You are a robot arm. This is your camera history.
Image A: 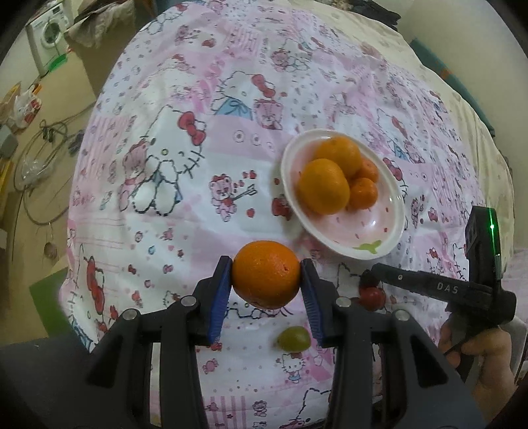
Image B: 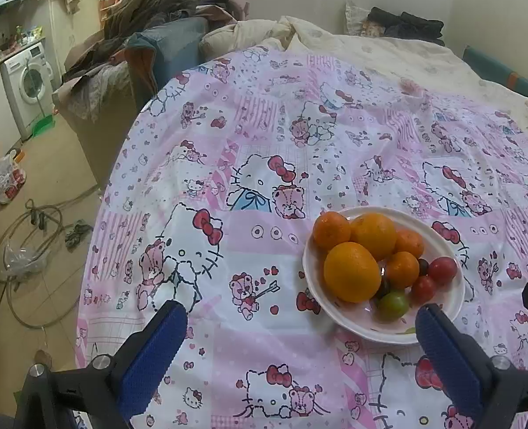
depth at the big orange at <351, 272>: 24.4 cm
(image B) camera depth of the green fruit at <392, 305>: 24.4 cm
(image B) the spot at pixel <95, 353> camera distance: 22.6 cm
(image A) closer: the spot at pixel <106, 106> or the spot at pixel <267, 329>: the spot at pixel <267, 329>
